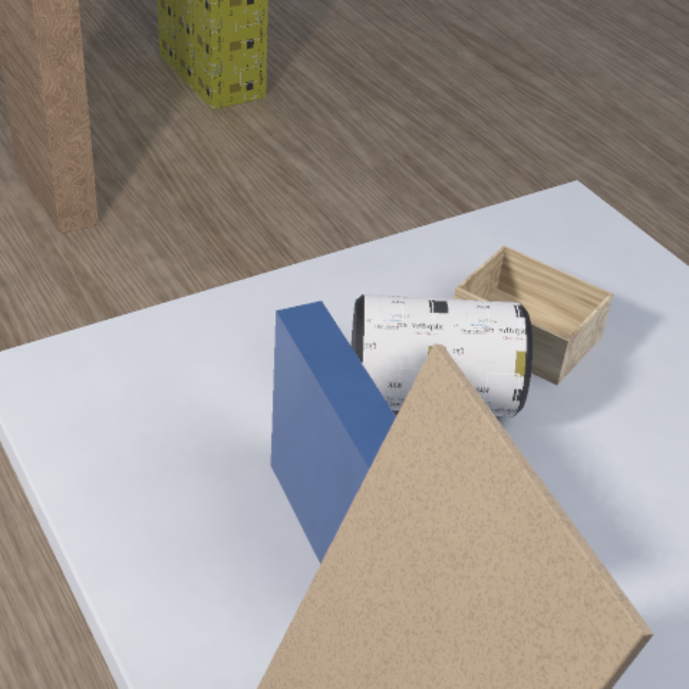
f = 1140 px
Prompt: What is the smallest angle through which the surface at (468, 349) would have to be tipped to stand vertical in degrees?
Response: 48

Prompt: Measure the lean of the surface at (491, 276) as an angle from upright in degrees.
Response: 0

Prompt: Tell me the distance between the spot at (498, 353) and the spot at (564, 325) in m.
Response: 0.140

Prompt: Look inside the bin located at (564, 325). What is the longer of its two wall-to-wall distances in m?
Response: 0.083

